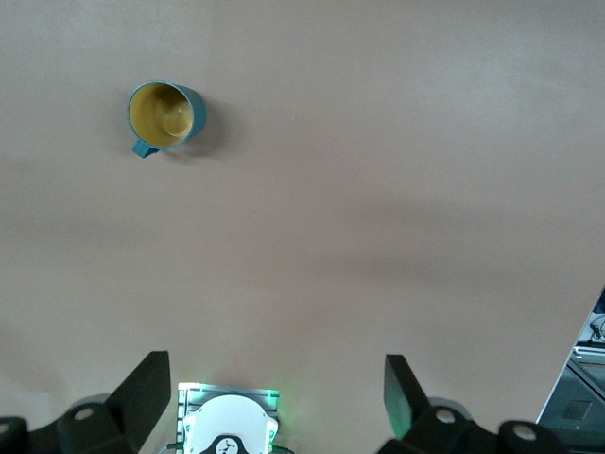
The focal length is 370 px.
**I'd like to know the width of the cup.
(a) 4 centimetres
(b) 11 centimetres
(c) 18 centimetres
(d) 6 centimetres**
b

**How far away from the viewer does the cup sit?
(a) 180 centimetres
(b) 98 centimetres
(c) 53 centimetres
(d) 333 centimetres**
c

